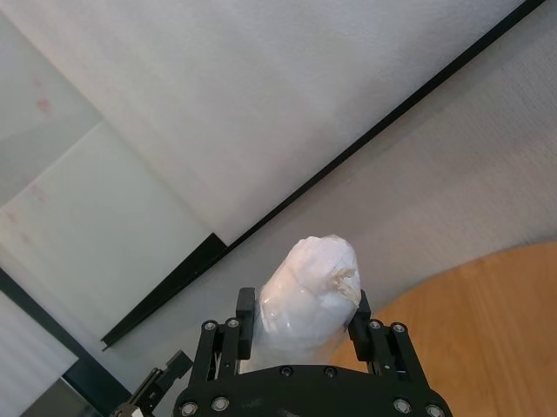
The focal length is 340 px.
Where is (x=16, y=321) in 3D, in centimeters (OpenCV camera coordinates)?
(-129.5, 55.3, 168.3)

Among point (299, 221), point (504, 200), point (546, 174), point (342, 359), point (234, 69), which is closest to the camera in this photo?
point (546, 174)

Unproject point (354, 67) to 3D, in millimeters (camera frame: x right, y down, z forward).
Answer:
(93, -175, 417)

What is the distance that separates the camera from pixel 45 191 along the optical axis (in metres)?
1.05

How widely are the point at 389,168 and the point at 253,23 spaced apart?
27.0 cm

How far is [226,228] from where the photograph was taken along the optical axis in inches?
27.73

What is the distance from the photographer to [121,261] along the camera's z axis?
106.3cm

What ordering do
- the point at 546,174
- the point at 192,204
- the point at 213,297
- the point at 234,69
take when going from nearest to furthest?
the point at 546,174 → the point at 234,69 → the point at 192,204 → the point at 213,297

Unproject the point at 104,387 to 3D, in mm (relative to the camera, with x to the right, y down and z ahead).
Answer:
(-943, 961, 1838)

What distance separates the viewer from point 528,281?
0.39 m

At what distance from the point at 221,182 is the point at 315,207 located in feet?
0.59

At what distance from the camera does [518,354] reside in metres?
0.33

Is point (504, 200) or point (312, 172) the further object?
point (312, 172)

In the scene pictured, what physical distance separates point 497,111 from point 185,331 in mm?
1083

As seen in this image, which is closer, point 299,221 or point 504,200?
point 504,200

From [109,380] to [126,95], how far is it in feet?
5.91

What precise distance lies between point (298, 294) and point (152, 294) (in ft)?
3.45

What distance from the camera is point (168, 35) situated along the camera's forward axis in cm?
51.7

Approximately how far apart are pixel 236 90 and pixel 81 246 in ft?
3.01

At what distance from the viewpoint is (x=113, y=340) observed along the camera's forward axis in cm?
158.8

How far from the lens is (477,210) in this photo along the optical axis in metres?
0.46

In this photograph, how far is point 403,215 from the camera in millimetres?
520

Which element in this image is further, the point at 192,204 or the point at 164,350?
the point at 164,350
